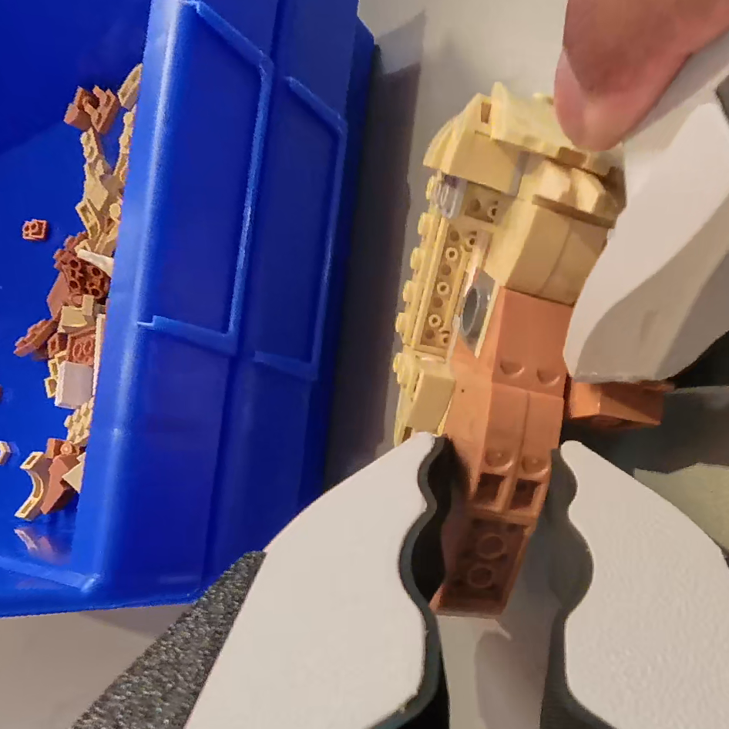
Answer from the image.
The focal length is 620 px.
Report the depth value at the surface at <176, 2>. Report lengths in m. Answer in a sentence.
=> That's 0.178 meters.
Compute the depth of the surface at <582, 345> in camera coordinates. Report lengths in m. Tell me briefly.
=> Roughly 0.105 meters from the viewpoint.
Range to the surface at <405, 132> in m? Tell me briefly.
=> 0.232 meters from the camera.
